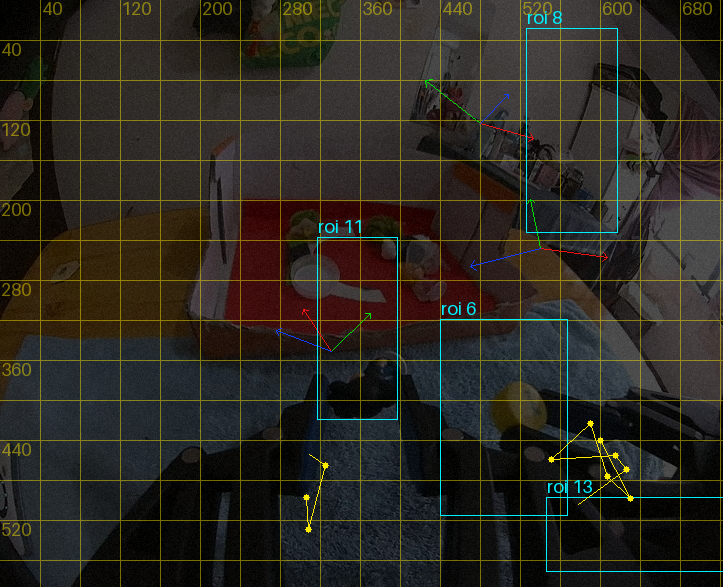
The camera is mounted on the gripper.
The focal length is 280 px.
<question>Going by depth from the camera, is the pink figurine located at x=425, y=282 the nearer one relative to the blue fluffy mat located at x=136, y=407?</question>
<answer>no</answer>
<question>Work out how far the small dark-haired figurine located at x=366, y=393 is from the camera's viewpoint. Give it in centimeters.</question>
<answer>about 11.2 cm</answer>
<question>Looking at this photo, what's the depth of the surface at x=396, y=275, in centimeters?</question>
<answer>about 28.3 cm</answer>
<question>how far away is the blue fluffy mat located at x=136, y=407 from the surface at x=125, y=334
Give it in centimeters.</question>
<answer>about 7.6 cm</answer>
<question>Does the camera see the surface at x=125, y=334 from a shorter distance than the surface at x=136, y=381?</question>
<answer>no</answer>
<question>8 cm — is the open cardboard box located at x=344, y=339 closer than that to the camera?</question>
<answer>no</answer>
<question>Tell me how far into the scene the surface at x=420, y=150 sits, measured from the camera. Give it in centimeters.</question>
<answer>about 114.9 cm</answer>
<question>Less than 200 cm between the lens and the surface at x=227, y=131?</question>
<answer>yes</answer>
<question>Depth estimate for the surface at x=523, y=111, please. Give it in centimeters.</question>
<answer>about 107.5 cm</answer>
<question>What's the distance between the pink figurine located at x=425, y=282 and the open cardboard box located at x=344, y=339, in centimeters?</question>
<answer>about 12.7 cm</answer>
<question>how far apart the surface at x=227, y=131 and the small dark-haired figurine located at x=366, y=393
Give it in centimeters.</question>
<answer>about 123.8 cm</answer>
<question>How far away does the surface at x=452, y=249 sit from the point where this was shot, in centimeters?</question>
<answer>about 34.3 cm</answer>
